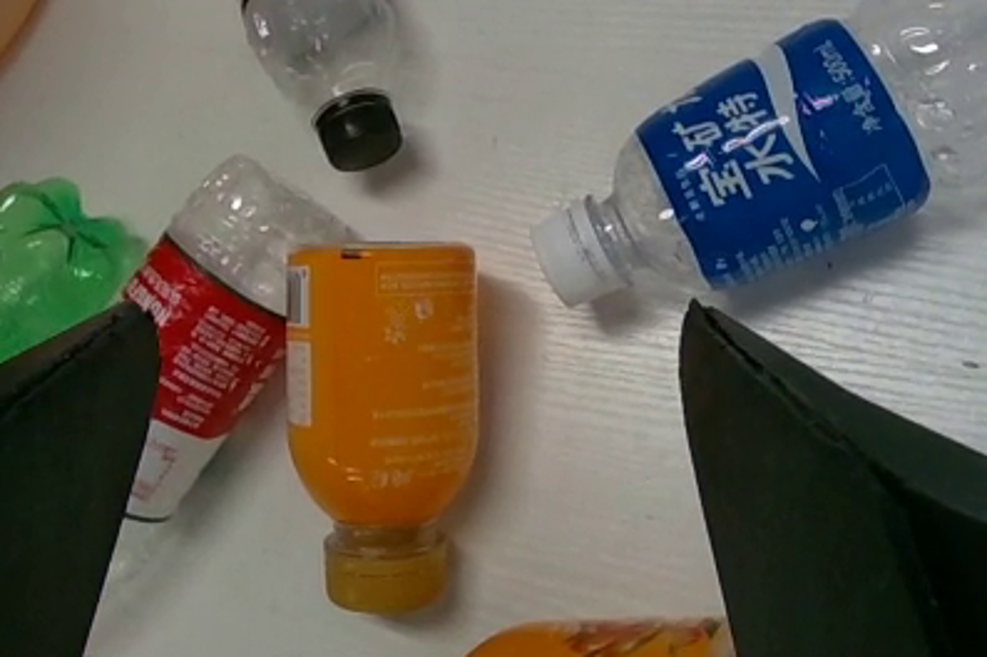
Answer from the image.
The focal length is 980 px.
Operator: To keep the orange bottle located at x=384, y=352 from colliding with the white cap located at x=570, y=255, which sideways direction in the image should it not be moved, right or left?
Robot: Right.
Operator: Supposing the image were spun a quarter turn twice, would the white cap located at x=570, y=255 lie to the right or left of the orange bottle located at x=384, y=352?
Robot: Left.
